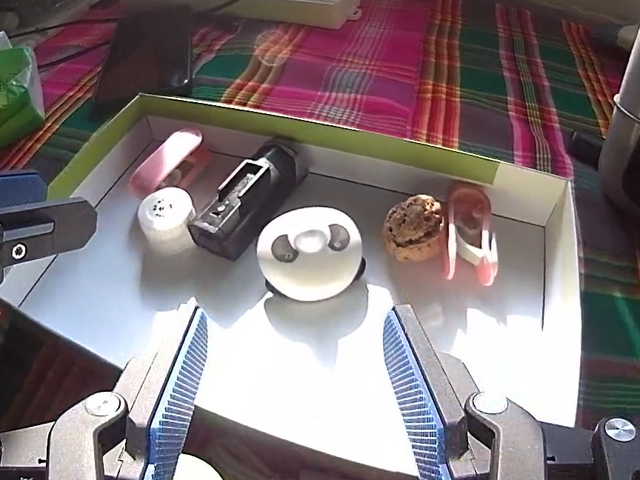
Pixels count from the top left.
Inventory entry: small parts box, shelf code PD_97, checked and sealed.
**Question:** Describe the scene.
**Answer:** A shallow open box with a white inside holds several small objects, including pink clip-like items, a black device, a white rounded object and a rough brown lump. It sits on a colorful checked cloth. Gripper fingers with blue ridged pads reach in from the bottom of the view.

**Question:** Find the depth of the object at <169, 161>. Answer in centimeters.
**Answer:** roughly 22.9 cm

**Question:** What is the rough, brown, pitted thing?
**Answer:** A lump resembling a cork or small muffin

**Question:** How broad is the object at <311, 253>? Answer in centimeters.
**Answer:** roughly 4.5 cm

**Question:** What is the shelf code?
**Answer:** PD_97

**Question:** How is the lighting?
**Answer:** Bright, uneven sunlight with overexposed patches

